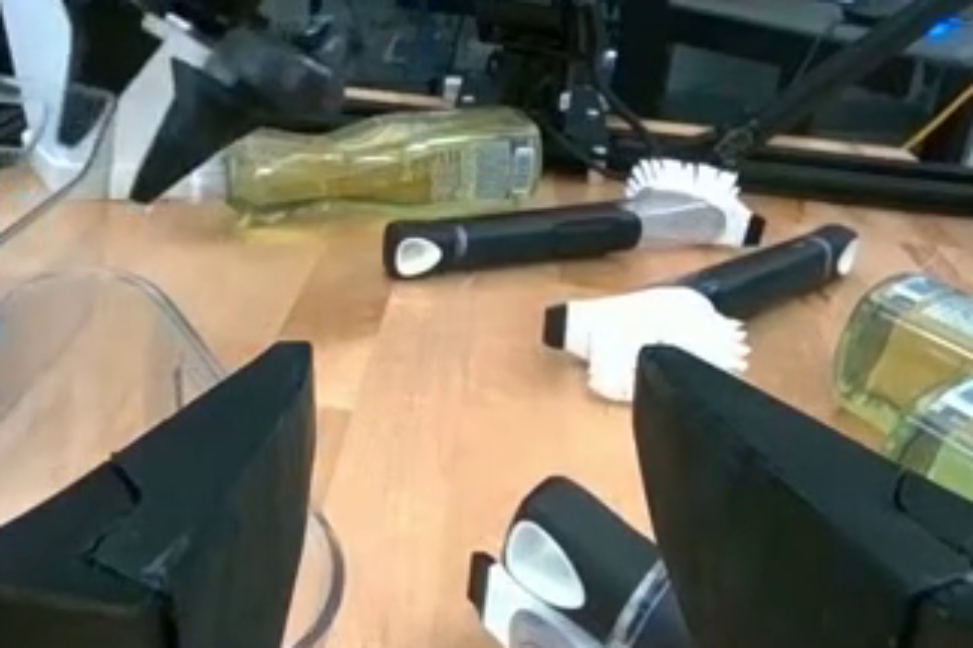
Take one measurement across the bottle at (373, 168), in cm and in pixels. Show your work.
Physical size ≈ 6.2 cm
Edges: (371, 119), (375, 210)
Size in pixels = √((375 − 371)² + (210 − 119)²) = 91 px
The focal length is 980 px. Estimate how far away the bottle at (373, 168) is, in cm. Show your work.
Distance = focal length × physical size / size in pixels = 980 × 6.2 / 91 = 66.8 cm
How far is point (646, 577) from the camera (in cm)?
24.3
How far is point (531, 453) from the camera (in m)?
0.41
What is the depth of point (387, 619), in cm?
31.5
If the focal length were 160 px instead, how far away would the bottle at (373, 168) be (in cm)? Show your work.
Distance = focal length × physical size / size in pixels = 160 × 6.2 / 91 = 10.9 cm
